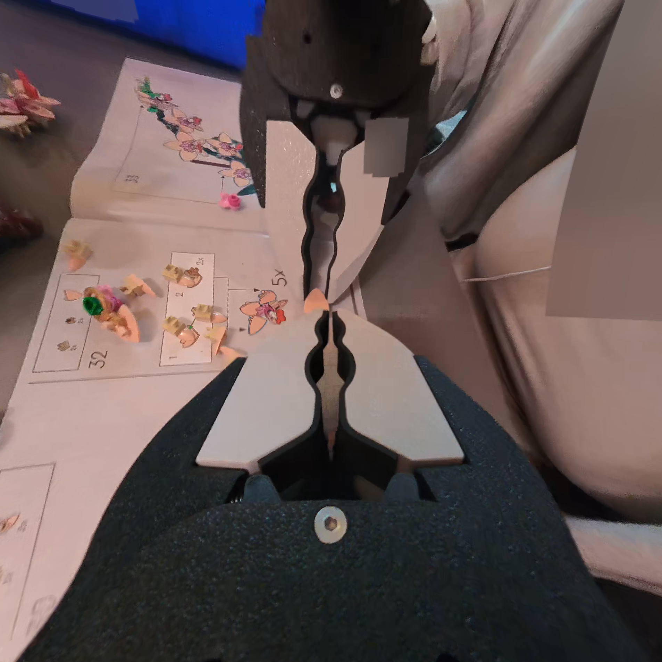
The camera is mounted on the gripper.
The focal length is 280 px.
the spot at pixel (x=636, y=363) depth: 141 millimetres
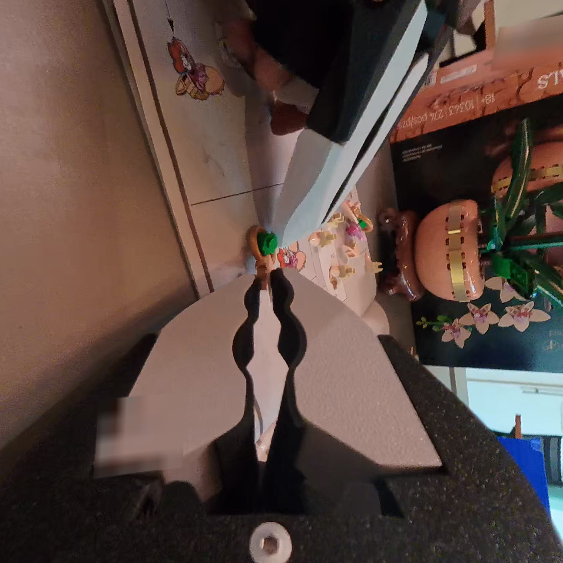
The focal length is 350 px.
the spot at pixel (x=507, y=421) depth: 4225 millimetres
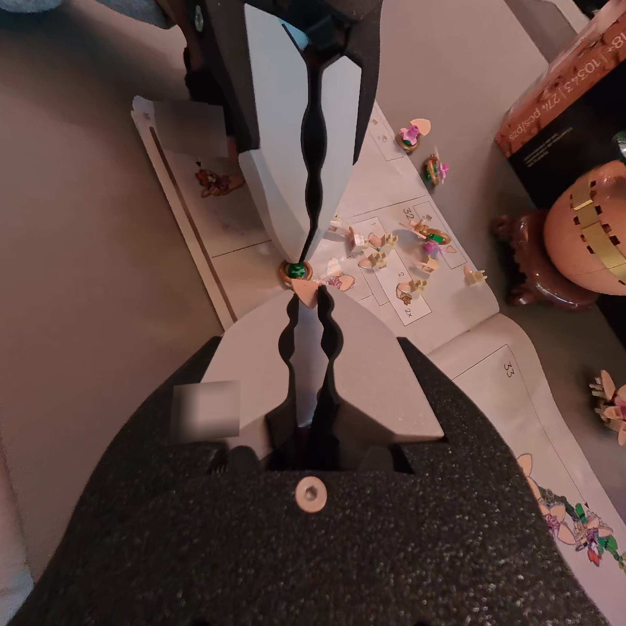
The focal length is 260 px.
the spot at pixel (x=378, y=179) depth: 192 millimetres
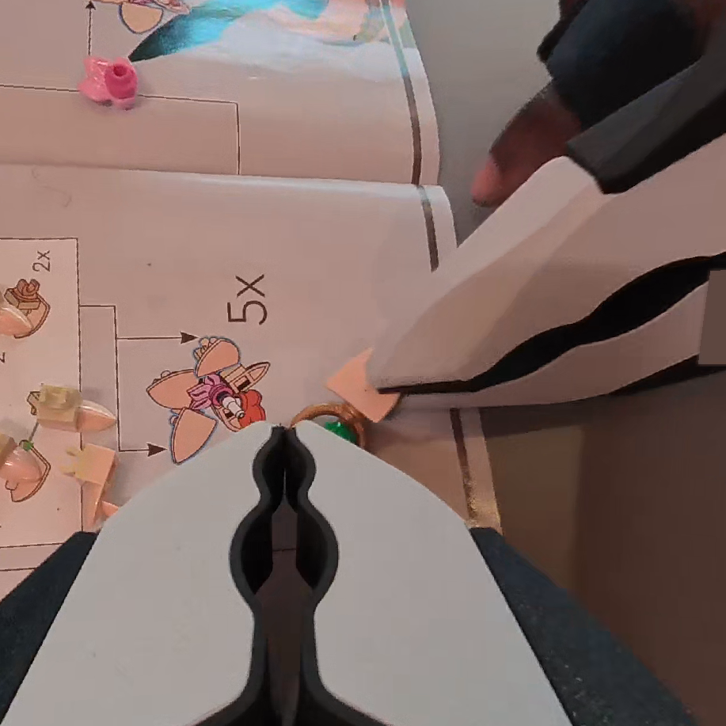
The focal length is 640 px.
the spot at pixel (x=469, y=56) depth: 221 millimetres
